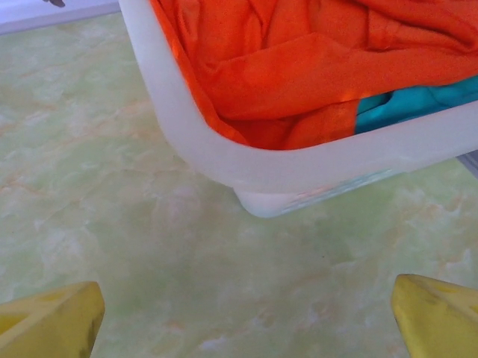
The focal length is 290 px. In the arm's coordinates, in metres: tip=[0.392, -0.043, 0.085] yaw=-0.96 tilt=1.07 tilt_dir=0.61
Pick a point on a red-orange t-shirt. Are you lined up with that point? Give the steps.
Red-orange t-shirt: at (299, 67)
Where the gripper would land if lowered straight down: (248, 331)
Offset right in the picture ~ 0.034 m
Offset up in the picture ~ 0.125 m
Picture right, in the arm's axes = (cos(yaw), sin(yaw)) = (cos(-0.96), sin(-0.96)) = (0.574, -0.819)
Picture up, in the arm's axes = (-sin(yaw), cos(yaw)) = (0.819, 0.574)
Move = offset right * picture right + offset up * picture up = 0.034 * (0.574, -0.819) + 0.125 * (0.819, 0.574) = (0.122, 0.044) m
Target = tip + move = (0.392, -0.043) + (0.122, 0.044) = (0.514, 0.001) m
Length of the move = sqrt(0.122**2 + 0.044**2) = 0.130 m
Lined up (within 0.02 m)? 0.130 >= 0.02, so no
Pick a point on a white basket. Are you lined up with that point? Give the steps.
White basket: at (246, 168)
Where the gripper would land if lowered straight down: (248, 331)
Offset right in the picture ~ 0.001 m
Offset up in the picture ~ 0.026 m
Picture right, in the arm's axes = (cos(yaw), sin(yaw)) = (cos(-0.96), sin(-0.96)) = (0.574, -0.819)
Picture up, in the arm's axes = (-sin(yaw), cos(yaw)) = (0.819, 0.574)
Move = offset right * picture right + offset up * picture up = 0.001 * (0.574, -0.819) + 0.026 * (0.819, 0.574) = (0.022, 0.014) m
Target = tip + move = (0.392, -0.043) + (0.022, 0.014) = (0.414, -0.029) m
Length of the move = sqrt(0.022**2 + 0.014**2) = 0.026 m
Lined up (within 0.02 m)? 0.026 >= 0.02, so no
